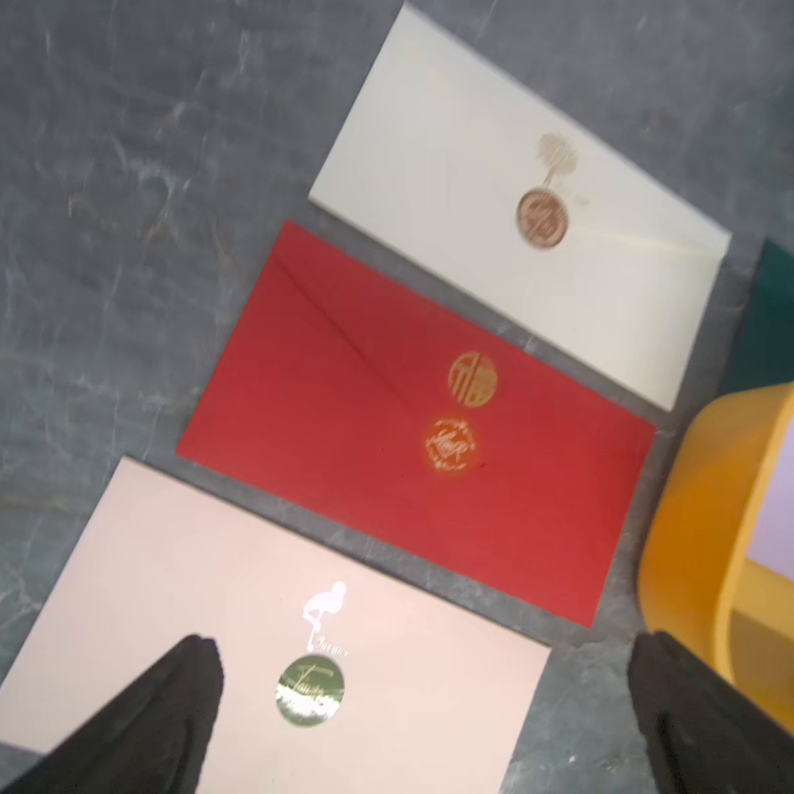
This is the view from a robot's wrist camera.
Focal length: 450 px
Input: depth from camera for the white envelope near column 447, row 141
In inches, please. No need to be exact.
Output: Looks like 9 in.
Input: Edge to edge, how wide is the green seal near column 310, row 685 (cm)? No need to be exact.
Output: My estimate is 3 cm.
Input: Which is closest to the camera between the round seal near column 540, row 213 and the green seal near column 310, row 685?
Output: It looks like the green seal is nearer.
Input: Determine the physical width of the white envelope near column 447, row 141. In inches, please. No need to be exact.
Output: Maybe 4 in.
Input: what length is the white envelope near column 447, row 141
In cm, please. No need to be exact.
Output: Somewhere around 22 cm.
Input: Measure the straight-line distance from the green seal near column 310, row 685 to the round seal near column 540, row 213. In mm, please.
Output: Just about 246 mm.
